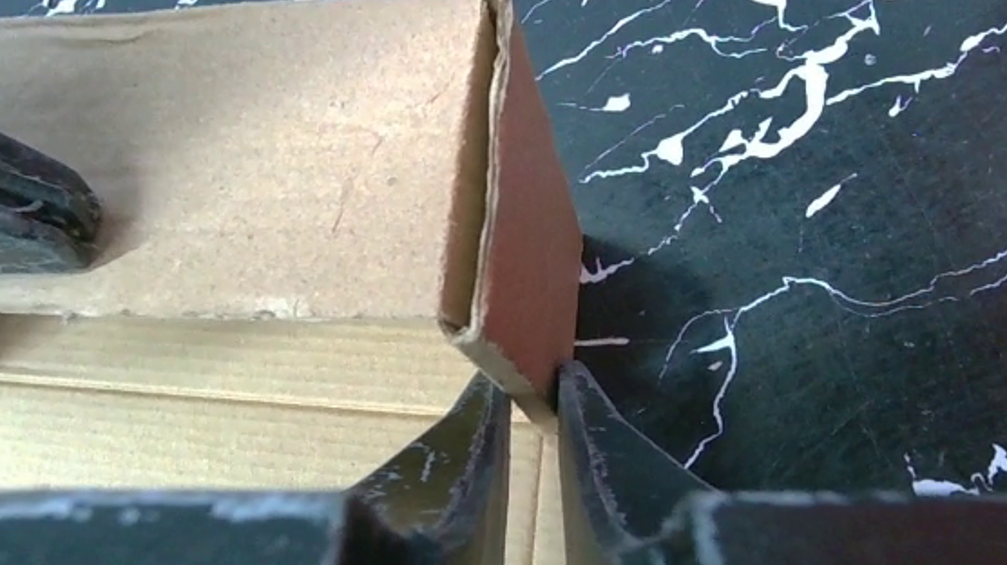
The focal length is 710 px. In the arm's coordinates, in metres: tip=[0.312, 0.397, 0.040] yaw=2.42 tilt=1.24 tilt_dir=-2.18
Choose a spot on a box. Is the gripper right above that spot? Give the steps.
Box: at (326, 176)
Spot straight below the gripper: (536, 380)
Error right in the image ≈ -0.008 m
Error up in the image ≈ 0.017 m
Image right, in the arm's axes = (cos(yaw), sin(yaw)) = (cos(2.42), sin(2.42)) = (-0.751, 0.661)
Image up, in the arm's axes = (-sin(yaw), cos(yaw)) = (-0.661, -0.751)
Move = error right · image right + error up · image up = -0.008 · (-0.751, 0.661) + 0.017 · (-0.661, -0.751) = (-0.005, -0.018) m
New position = tip + move = (0.312, 0.397) + (-0.005, -0.018) = (0.307, 0.379) m
Length of the move = √((-0.005)² + (-0.018)²) = 0.019 m
Lined up (within 0.02 m)? 0.019 < 0.02, so yes
